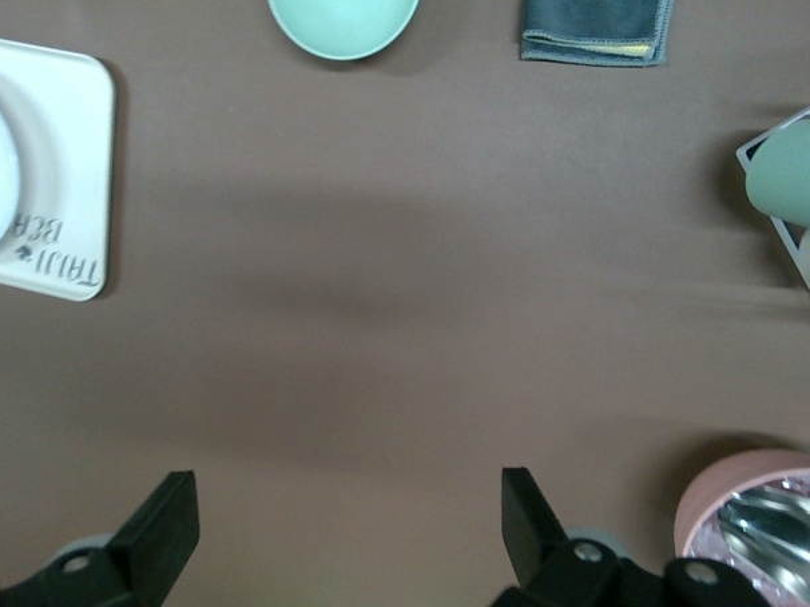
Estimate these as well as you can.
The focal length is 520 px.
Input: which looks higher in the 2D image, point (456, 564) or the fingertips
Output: The fingertips
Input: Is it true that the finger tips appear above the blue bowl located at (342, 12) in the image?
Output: No
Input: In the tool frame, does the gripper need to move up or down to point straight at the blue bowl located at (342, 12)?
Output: Up
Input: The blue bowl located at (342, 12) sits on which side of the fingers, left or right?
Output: Left
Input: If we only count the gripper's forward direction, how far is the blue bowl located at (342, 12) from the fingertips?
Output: 346 mm
